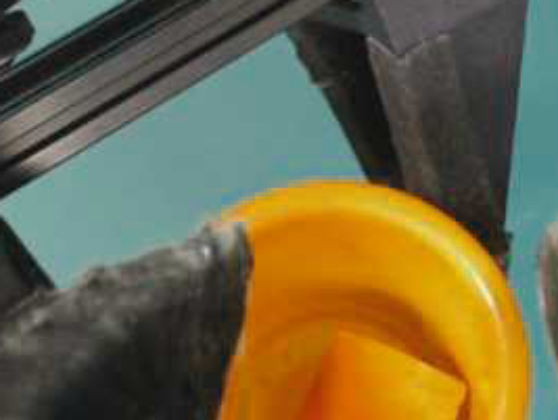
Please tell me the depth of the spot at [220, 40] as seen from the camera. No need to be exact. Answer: 0.22 m
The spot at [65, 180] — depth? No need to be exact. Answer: 0.40 m
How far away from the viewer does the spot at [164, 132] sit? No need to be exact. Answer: 0.40 m
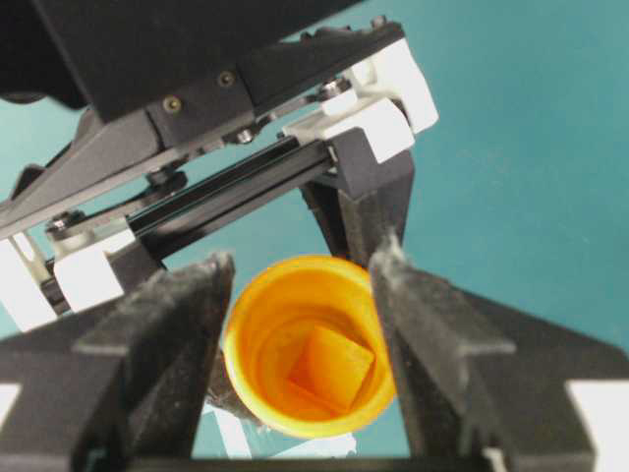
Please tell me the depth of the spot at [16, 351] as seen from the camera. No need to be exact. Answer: 0.09 m
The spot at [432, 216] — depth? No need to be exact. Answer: 0.39 m
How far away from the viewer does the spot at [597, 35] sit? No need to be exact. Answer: 0.43 m
